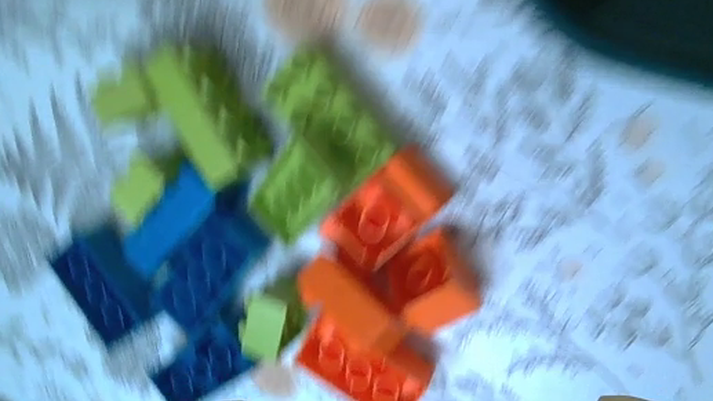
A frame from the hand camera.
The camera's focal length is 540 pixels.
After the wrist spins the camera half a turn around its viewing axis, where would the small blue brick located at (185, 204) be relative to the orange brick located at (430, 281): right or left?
right
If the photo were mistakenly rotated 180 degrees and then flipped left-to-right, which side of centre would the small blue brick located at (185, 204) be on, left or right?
left
